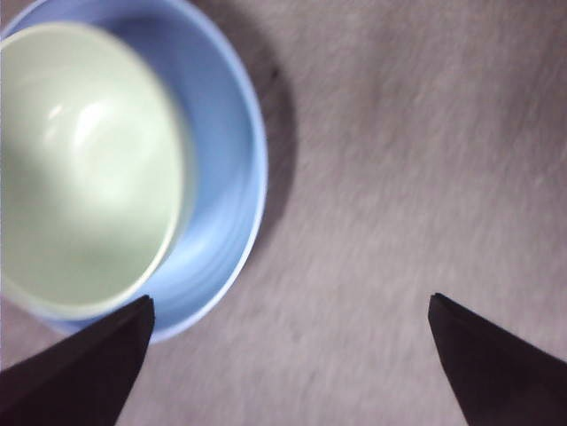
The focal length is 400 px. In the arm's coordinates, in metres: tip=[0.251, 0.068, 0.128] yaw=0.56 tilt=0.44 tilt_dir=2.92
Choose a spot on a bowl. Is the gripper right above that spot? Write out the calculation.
Bowl: at (84, 169)
Where the gripper would land: (350, 253)
Offset right in the image ≈ -0.167 m
Offset up in the image ≈ 0.044 m
Image right, in the arm's axes = (cos(yaw), sin(yaw)) = (cos(0.56), sin(0.56)) = (0.847, 0.531)
Image up, in the arm's axes = (-sin(yaw), cos(yaw)) = (-0.531, 0.847)
Move = offset right * image right + offset up * image up = -0.167 * (0.847, 0.531) + 0.044 * (-0.531, 0.847) = (-0.165, -0.051) m
New position = tip + move = (0.251, 0.068) + (-0.165, -0.051) = (0.086, 0.017) m
Distance to move = sqrt((-0.165)^2 + (-0.051)^2) = 0.173 m
Lined up (within 0.02 m)? 0.173 >= 0.02, so no
